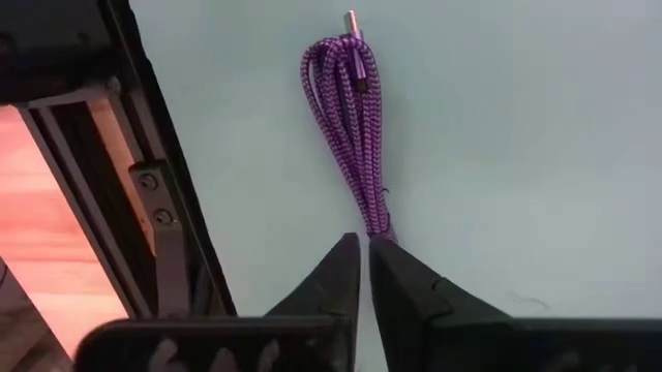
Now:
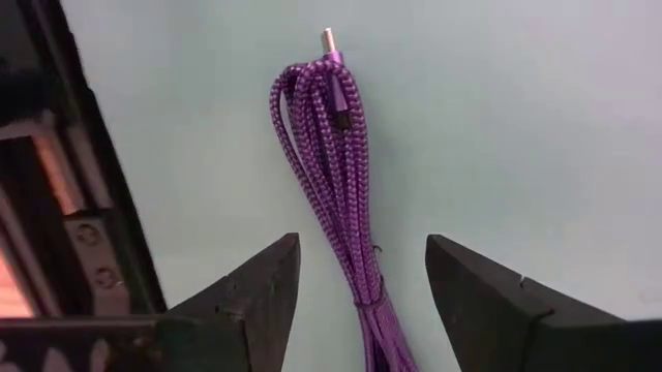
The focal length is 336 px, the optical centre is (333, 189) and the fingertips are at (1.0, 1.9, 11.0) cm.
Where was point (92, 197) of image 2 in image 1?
[150, 151]
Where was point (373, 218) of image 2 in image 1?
[380, 164]
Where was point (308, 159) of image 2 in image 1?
[332, 117]
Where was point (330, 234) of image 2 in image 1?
[349, 177]
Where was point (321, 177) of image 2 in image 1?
[342, 132]
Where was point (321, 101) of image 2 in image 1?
[345, 71]
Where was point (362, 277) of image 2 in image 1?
[374, 212]
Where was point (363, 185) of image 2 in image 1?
[377, 138]
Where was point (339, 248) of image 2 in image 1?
[356, 189]
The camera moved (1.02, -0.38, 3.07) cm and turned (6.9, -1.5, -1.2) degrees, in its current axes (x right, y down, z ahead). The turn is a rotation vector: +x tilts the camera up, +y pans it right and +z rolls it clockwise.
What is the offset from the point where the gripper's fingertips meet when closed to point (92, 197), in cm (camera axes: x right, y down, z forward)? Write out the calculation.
Same point in image 1: (150, 151)
Lens distortion: small
Without the rotation = (150, 151) rotated by (-6.9, 1.5, 1.2) degrees = (163, 188)
Disparity in x = 163 - 92 = 71 px
Pixels from centre = 163 - 333 = -170 px
Depth = (focal length * move right - pixels from centre * move ahead) / disparity = (336 * 1.02 - (-170) * 3.07) / 71 = (342.72 - (-521.9)) / 71 = 864.62 / 71 = 12.2 cm
Right of the camera = (x - centre x) * depth / focal length = (92 - 333) * 12.2 / 336 = -8.8 cm
Down from the camera = (y - centre y) * depth / focal length = (197 - 189) * 12.2 / 336 = 0.3 cm
From the fingertips = (right, down, depth) - fingertips = (-8.8, 0.3, 12.2) - (1.0, 1.9, 11.0) = (-9.8, -1.6, 1.2) cm
Between the fingers? no
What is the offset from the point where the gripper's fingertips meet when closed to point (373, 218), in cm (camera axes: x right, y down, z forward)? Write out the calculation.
Same point in image 1: (380, 164)
Lens distortion: small
Without the rotation = (380, 164) rotated by (-6.9, 1.5, 1.2) degrees = (389, 206)
Disparity in x = 389 - 373 = 16 px
Pixels from centre = 389 - 333 = 56 px
Depth = (focal length * move right - pixels from centre * move ahead) / disparity = (336 * 1.02 - 56 * 3.07) / 16 = (342.72 - 171.92) / 16 = 170.8 / 16 = 10.7 cm
Right of the camera = (x - centre x) * depth / focal length = (373 - 333) * 10.7 / 336 = 1.3 cm
Down from the camera = (y - centre y) * depth / focal length = (218 - 189) * 10.7 / 336 = 0.9 cm
From the fingertips = (right, down, depth) - fingertips = (1.3, 0.9, 10.7) - (1.0, 1.9, 11.0) = (0.3, -1.0, -0.3) cm
Between the fingers? yes
